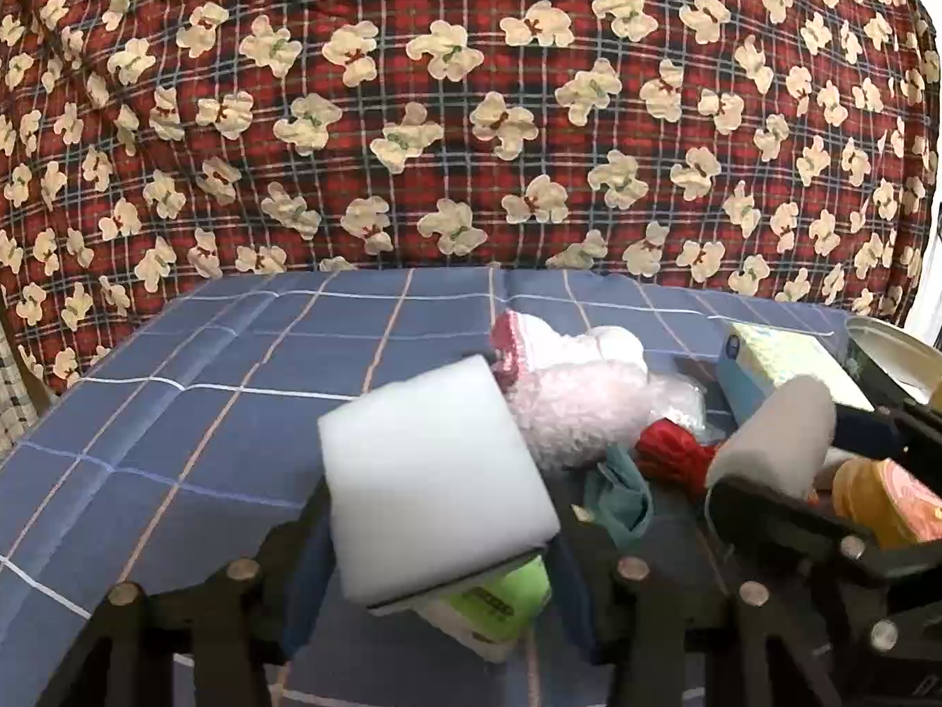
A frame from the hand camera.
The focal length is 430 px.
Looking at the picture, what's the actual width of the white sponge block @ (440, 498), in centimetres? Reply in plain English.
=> The span of the white sponge block @ (440, 498) from edge to edge is 5.2 cm.
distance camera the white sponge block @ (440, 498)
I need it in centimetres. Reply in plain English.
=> From where the picture was taken, the white sponge block @ (440, 498) is about 9.8 cm away.
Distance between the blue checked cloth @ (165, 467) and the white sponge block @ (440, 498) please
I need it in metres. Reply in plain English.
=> The real-world distance between the blue checked cloth @ (165, 467) and the white sponge block @ (440, 498) is approximately 0.192 m.
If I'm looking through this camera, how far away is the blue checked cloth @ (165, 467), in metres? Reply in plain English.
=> Seen from the camera, the blue checked cloth @ (165, 467) lies at a depth of 0.206 m.
